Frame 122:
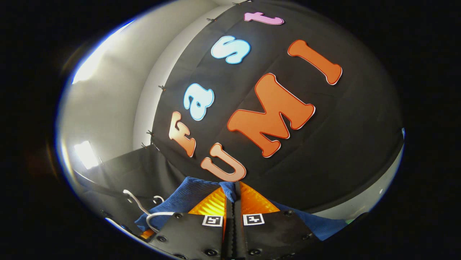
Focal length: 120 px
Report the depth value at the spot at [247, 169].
66.8 centimeters

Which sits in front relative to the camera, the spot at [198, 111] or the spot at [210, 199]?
the spot at [210, 199]

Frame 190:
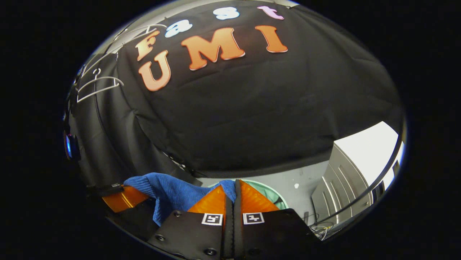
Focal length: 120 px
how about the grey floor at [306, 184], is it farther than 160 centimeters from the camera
no

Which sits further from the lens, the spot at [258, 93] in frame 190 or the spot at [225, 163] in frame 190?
the spot at [225, 163] in frame 190

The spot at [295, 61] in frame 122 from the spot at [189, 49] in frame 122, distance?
76.3 centimeters

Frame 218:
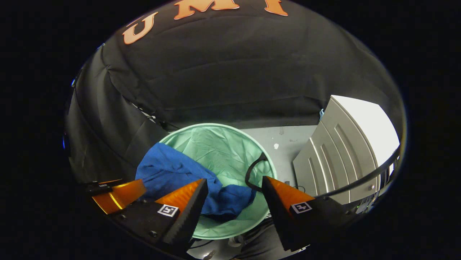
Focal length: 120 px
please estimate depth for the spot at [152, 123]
87.8 centimeters

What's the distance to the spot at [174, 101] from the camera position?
83.5 centimeters

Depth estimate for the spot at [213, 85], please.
74.4 centimeters

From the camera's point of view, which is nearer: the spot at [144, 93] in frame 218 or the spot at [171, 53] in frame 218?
the spot at [171, 53] in frame 218

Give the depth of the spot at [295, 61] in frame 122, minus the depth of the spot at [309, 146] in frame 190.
-56.9 centimeters

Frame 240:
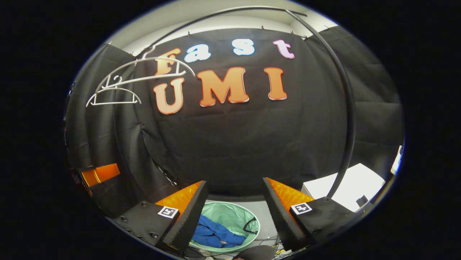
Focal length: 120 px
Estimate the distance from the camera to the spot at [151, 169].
91.0 centimeters

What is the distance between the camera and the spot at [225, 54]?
76.1 centimeters

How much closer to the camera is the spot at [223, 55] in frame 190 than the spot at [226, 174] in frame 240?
46.5 centimeters

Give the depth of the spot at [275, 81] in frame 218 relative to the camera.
71.9 centimeters

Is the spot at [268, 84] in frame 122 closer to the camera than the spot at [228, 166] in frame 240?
yes

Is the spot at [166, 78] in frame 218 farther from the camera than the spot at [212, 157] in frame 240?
no

